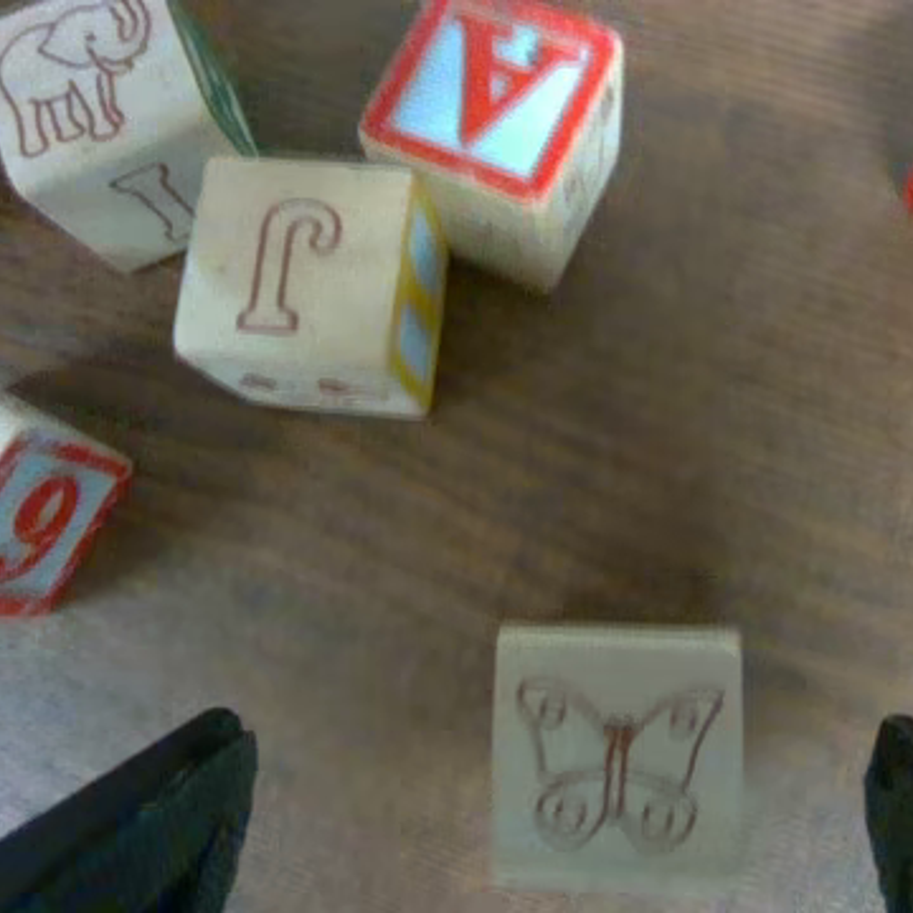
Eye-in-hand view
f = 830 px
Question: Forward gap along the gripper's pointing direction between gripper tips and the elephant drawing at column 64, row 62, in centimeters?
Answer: 6.4cm

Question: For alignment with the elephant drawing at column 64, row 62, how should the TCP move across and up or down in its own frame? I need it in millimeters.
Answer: Left 75mm / up 74mm

